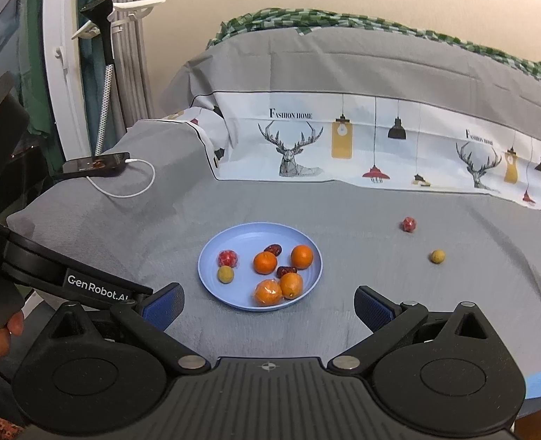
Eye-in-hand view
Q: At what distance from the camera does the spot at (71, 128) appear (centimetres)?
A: 87 cm
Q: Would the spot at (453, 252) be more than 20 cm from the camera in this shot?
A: Yes
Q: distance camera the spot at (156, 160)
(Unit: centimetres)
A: 48 cm
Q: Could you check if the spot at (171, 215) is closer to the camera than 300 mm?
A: No
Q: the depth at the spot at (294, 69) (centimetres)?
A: 68 cm
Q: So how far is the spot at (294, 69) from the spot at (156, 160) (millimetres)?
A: 485 mm
